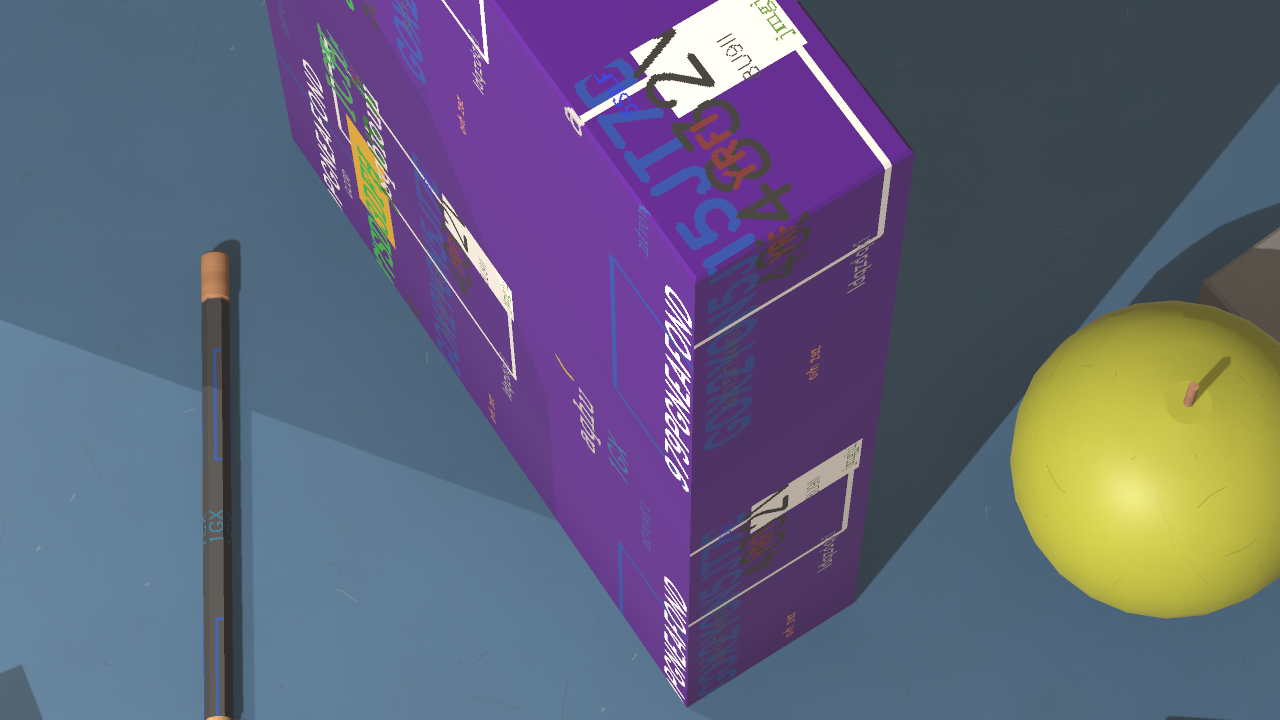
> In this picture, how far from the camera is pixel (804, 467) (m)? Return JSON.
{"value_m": 0.880}
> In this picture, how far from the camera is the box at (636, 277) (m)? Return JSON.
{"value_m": 0.786}
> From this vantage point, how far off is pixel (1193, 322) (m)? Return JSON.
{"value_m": 0.955}
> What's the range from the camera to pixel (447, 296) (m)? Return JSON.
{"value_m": 0.976}
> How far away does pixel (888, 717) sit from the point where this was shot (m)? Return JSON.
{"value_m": 0.986}
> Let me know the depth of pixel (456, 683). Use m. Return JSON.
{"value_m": 0.990}
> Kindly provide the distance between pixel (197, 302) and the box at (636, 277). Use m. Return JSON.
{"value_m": 0.275}
